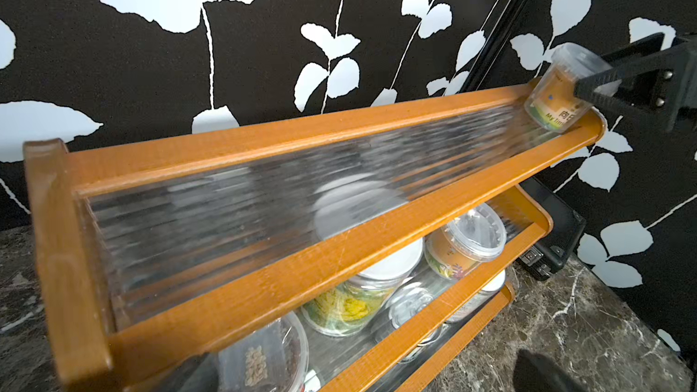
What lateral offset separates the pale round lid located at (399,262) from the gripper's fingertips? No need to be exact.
Right 0.02 m
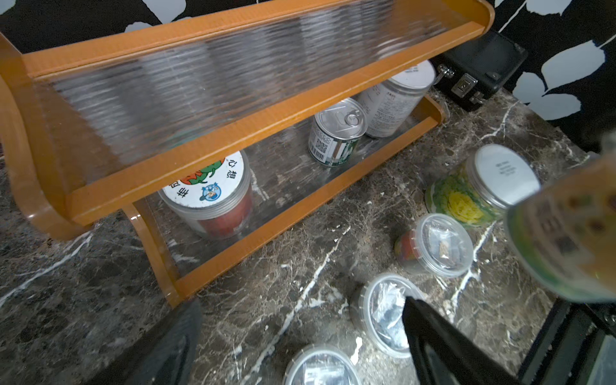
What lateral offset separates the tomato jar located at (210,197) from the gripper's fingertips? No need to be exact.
Left 0.08 m
